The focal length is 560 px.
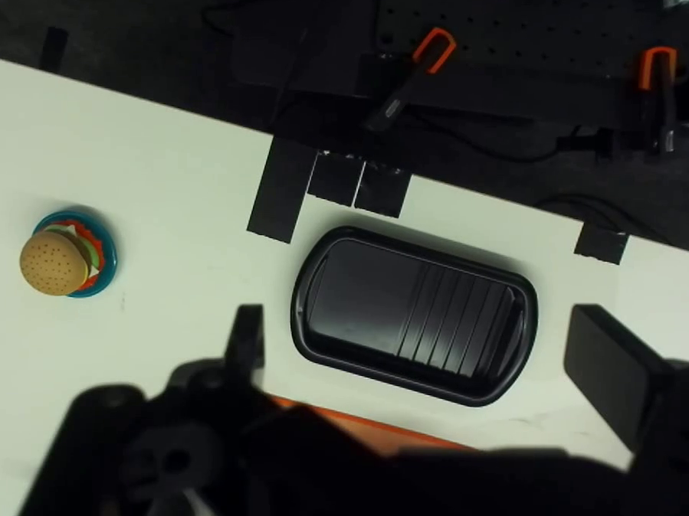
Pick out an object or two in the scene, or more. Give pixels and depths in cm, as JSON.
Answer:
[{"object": "toy burger", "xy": [55, 262], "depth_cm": 55.1}, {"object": "black baking tray", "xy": [408, 315], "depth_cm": 62.5}]

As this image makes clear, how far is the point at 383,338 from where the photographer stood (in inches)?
24.79

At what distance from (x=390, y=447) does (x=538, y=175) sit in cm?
99.0

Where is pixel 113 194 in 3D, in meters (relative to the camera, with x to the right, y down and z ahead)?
(-0.253, -0.070, 0.599)

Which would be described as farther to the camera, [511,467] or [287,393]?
[287,393]

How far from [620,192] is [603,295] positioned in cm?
94.7

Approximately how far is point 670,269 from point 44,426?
736mm

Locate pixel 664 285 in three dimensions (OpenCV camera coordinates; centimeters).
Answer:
(34.3, 3.0, 63.6)

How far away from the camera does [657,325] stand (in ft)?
2.113

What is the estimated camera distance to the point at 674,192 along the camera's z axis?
1472 millimetres

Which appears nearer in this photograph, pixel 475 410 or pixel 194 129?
pixel 194 129

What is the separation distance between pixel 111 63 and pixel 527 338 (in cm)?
121.0

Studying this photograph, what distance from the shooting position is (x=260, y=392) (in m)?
0.112

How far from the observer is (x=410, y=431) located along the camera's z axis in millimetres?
664

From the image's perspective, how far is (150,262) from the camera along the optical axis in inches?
24.26

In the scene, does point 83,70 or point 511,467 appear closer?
point 511,467

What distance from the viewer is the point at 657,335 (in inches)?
25.44

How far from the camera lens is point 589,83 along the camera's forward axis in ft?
1.932
